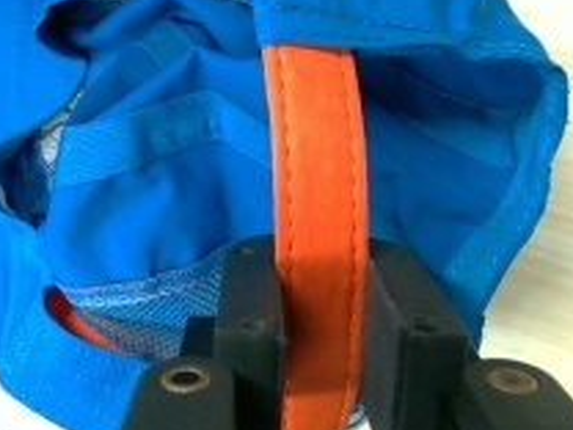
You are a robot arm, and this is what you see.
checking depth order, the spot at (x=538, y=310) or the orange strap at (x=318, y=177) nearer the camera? orange strap at (x=318, y=177)
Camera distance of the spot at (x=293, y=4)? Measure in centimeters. 9.3
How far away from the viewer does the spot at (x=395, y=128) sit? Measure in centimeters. 12.8
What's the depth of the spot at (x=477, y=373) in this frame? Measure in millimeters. 72
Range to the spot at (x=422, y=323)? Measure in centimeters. 7.5
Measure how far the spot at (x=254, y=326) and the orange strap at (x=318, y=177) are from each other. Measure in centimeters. 2.8
